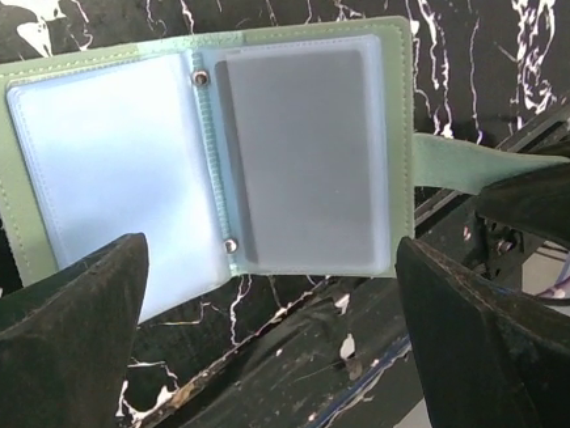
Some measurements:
Operator: What is the distance between the camera and the surface at (380, 4)?
a. 26.0 inches
b. 6.0 inches
c. 9.8 inches
d. 15.9 inches
Robot: c
Operator: Find the distance between the surface at (558, 405) and the camera.
a. 1.0 inches
b. 0.6 inches
c. 2.6 inches
d. 1.6 inches
Robot: c
Operator: Please tell me whether the surface at (77, 394) or the surface at (199, 359) is farther from the camera.
a. the surface at (77, 394)
b. the surface at (199, 359)
Robot: b
Operator: which one is more distant the surface at (511, 342) or the surface at (167, 214)
a. the surface at (511, 342)
b. the surface at (167, 214)
Robot: b
Operator: In the actual world, the surface at (77, 394) is how far from the surface at (292, 38)?
a. 5.0 inches
b. 8.9 inches
Robot: a
Operator: Estimate the distance from the camera to the surface at (292, 38).
a. 14.0 inches
b. 6.8 inches
c. 59.5 inches
d. 28.9 inches
Robot: b
